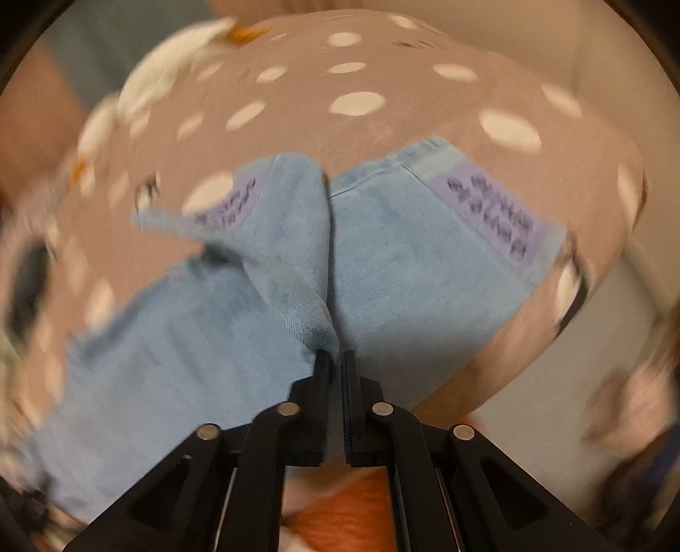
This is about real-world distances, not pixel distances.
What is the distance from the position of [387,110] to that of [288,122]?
0.121 metres

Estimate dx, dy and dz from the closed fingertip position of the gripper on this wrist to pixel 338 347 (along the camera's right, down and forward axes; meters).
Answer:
(-0.001, -0.008, 0.002)

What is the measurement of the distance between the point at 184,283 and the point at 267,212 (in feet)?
0.287

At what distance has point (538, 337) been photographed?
5.15 inches

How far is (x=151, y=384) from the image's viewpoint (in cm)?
16.0

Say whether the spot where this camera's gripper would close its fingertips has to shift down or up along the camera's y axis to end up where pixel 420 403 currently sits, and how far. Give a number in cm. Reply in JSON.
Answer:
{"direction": "down", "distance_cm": 2.5}

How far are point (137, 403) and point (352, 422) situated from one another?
0.649 feet

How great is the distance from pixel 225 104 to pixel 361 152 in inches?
14.80

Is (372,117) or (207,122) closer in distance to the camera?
(372,117)

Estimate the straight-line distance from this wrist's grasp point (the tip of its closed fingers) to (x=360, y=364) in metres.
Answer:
0.015

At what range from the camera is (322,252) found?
0.166m

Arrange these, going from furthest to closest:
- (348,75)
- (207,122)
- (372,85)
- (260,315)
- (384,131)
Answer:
(207,122) → (348,75) → (372,85) → (384,131) → (260,315)

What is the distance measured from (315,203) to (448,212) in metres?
0.094

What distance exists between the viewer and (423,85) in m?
0.256

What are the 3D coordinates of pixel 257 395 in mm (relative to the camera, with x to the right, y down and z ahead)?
(-49, 63, 143)

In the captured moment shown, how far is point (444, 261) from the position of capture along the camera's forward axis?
152 millimetres

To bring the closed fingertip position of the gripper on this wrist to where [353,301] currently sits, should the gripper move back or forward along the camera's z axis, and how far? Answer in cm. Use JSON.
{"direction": "forward", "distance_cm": 2.6}

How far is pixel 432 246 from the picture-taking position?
15.8 centimetres

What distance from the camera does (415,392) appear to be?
129 mm

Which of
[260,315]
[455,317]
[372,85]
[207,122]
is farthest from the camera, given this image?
[207,122]

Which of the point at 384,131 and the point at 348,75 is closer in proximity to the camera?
the point at 384,131

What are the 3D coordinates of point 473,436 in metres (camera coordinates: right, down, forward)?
(0.041, 0.044, 0.063)

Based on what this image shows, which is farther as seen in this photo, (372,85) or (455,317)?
(372,85)

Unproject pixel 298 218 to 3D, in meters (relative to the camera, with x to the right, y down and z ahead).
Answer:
(-0.028, -0.051, 0.178)

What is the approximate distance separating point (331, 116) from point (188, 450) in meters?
0.319

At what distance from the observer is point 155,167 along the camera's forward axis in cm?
34.3

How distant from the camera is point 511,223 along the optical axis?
0.152m
